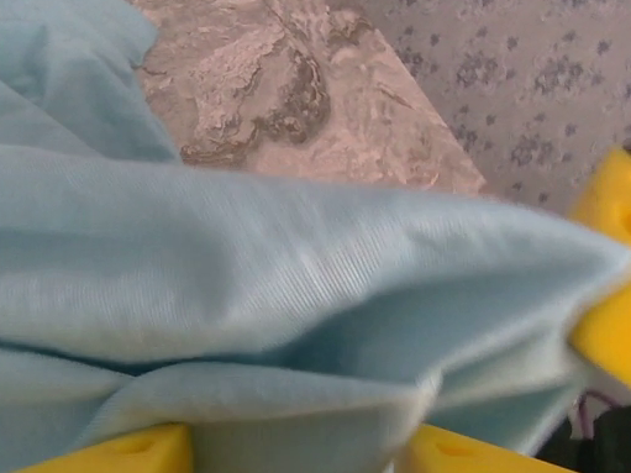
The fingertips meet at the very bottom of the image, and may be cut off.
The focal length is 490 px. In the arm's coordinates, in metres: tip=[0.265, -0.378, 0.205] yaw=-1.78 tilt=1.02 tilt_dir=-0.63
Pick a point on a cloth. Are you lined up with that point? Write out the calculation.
Cloth: pixel (89, 289)
Spot straight below the gripper: (293, 451)
Gap right in the picture ≈ -0.042 m
Gap up in the picture ≈ 0.023 m
Picture right, in the arm's axes = (cos(yaw), sin(yaw)) = (cos(-1.78), sin(-1.78)) = (-0.208, -0.978)
Picture up, in the arm's axes = (-sin(yaw), cos(yaw)) = (0.978, -0.208)
Move = gap right * picture right + gap up * picture up = -0.042 * (-0.208, -0.978) + 0.023 * (0.978, -0.208) = (0.031, 0.036) m
Target = tip + move = (0.265, -0.378) + (0.031, 0.036) = (0.296, -0.342) m
Distance to move = sqrt(0.031^2 + 0.036^2) = 0.048 m
Lined up (within 0.02 m)? 0.048 >= 0.02, so no
